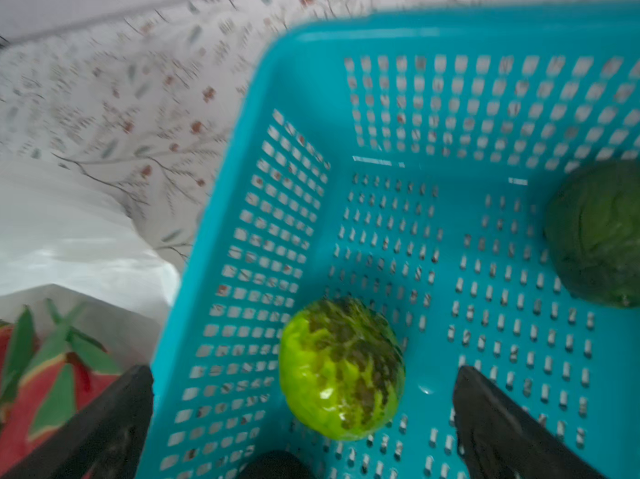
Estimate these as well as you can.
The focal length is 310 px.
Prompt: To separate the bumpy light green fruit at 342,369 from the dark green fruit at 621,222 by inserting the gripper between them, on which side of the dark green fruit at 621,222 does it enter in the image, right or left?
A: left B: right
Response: A

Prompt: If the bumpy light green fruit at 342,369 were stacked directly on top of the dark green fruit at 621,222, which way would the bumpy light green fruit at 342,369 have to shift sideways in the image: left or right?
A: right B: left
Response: A

